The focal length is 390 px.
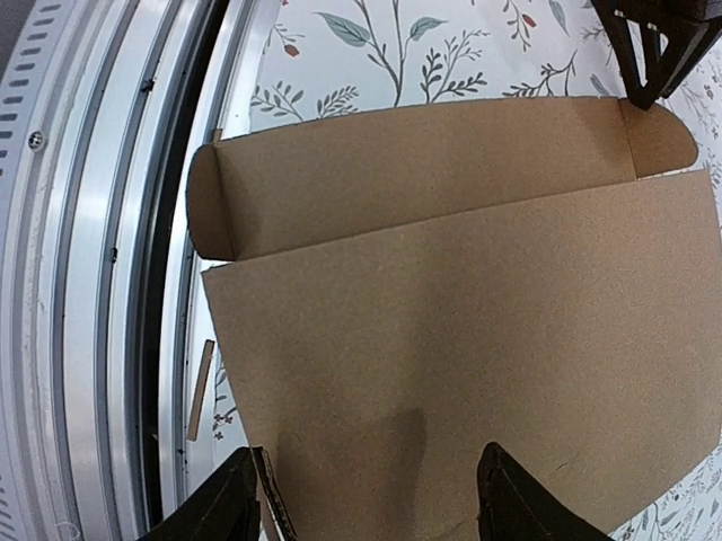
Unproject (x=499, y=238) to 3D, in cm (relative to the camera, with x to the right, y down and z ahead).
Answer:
(4.8, -1.1, 12.9)

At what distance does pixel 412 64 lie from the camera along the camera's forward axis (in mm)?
187

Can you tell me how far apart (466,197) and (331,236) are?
0.071m

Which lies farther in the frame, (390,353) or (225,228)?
(225,228)

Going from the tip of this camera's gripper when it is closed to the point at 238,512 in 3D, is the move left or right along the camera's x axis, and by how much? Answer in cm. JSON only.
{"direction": "left", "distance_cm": 3.1}

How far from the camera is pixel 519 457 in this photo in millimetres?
128

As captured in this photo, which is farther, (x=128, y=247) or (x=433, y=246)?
(x=128, y=247)

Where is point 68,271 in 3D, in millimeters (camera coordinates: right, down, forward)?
(-150, 1, 157)

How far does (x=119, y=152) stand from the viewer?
6.36 inches

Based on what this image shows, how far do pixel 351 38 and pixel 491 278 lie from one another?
0.480 feet

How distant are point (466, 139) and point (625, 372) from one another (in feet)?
0.451

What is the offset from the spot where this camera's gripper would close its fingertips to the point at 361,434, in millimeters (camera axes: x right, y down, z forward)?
(-2, 2, 26)

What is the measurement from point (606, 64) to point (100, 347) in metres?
0.363

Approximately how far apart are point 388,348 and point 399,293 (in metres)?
0.018

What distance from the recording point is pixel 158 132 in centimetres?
16.7

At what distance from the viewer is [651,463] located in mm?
143

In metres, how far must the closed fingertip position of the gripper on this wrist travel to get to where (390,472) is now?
0.033

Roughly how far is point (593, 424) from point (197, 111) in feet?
0.800

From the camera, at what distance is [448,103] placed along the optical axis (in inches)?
7.37

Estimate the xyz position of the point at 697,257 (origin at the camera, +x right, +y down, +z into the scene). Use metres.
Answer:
(0.175, -0.006, 0.148)

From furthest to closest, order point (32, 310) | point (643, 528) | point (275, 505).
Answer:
point (643, 528)
point (32, 310)
point (275, 505)

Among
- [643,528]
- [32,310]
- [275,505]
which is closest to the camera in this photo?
[275,505]

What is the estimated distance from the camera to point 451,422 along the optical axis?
4.89 inches

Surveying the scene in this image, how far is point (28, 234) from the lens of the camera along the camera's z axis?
15.1 cm

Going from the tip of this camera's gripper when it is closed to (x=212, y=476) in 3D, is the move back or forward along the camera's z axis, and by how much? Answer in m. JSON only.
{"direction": "back", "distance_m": 0.018}

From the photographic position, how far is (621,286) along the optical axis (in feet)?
0.452

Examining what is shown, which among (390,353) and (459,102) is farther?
(459,102)
